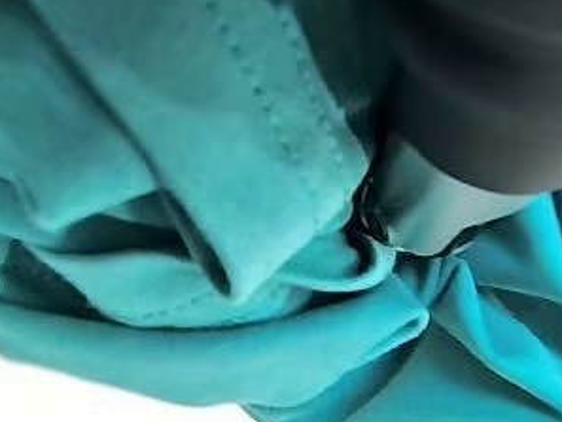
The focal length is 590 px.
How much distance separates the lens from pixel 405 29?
85 mm

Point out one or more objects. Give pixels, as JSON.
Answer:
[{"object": "teal cloth", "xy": [156, 163]}]

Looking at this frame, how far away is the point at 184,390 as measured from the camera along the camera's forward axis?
123mm

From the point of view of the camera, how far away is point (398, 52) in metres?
0.089

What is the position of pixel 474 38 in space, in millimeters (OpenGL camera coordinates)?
(26, 24, -80)

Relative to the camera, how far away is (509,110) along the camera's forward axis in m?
0.085

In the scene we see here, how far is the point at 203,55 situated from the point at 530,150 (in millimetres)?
52

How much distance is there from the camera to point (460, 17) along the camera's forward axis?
0.258 feet

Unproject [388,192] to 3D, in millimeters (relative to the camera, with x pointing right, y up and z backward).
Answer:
(19, 3, -103)

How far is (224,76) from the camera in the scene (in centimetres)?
9.0

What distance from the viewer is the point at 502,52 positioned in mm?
79

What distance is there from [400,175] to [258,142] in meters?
0.025

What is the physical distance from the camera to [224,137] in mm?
93
